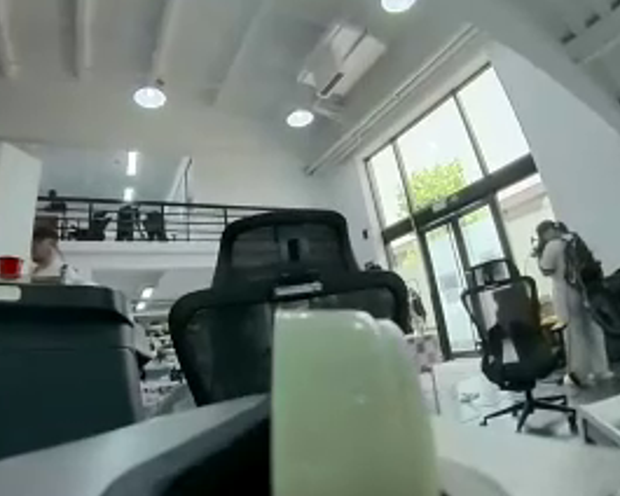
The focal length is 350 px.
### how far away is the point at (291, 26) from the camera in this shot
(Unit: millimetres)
4851 mm from the camera.

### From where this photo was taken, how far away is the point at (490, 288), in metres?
Maybe 2.201 m.

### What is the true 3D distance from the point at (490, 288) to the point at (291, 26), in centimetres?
Close to 478.3 cm.

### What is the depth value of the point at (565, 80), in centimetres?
It's about 222.8 cm away.

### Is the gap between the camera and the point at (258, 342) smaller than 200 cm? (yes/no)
Yes

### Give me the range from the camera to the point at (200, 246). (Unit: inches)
The depth is 231.4 in.

